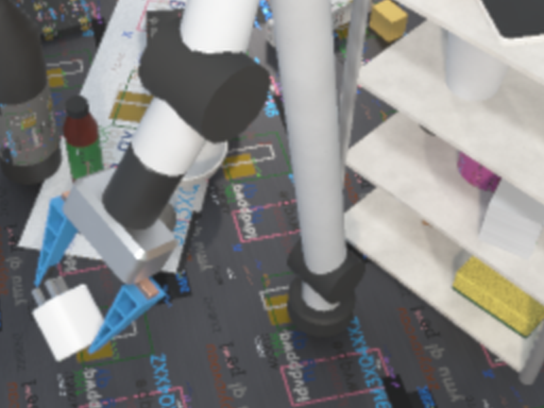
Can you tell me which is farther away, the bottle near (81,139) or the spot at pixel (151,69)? The bottle near (81,139)
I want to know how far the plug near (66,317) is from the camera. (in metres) 0.781 m
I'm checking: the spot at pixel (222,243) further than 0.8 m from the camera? Yes
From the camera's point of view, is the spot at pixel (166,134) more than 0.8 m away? No
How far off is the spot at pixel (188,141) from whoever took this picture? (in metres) 0.655 m
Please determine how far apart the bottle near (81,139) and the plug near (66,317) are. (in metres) 0.492 m
